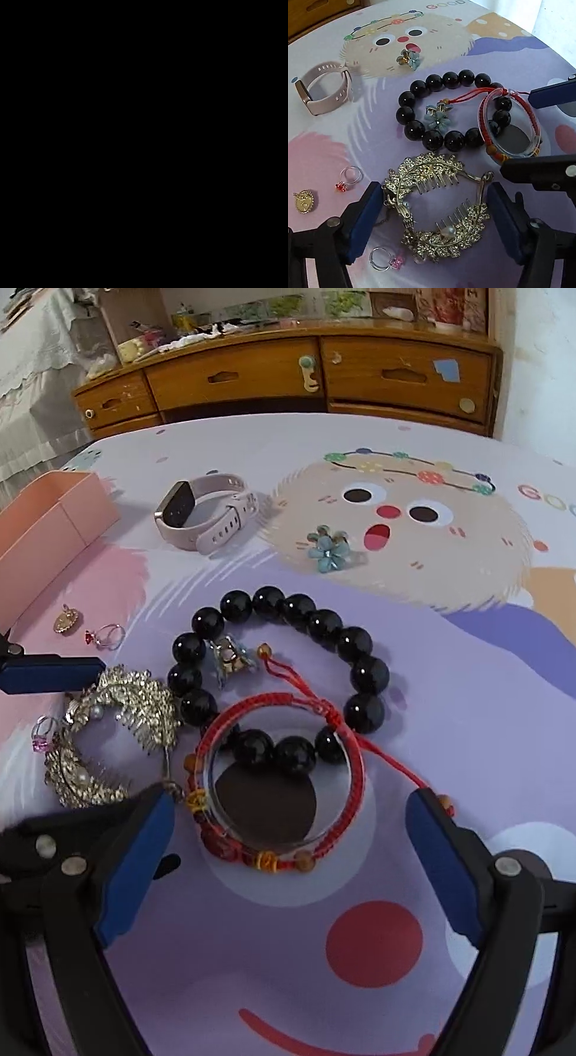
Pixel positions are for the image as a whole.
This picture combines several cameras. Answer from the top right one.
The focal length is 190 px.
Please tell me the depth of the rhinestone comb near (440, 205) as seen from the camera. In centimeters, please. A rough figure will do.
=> 12 centimeters
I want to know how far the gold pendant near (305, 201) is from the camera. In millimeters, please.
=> 116 millimeters
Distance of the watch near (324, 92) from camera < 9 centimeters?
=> no
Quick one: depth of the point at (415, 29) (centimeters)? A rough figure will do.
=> 22 centimeters
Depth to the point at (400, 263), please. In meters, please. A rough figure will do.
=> 0.10 meters
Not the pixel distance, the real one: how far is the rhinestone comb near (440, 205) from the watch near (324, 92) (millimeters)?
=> 162 millimeters
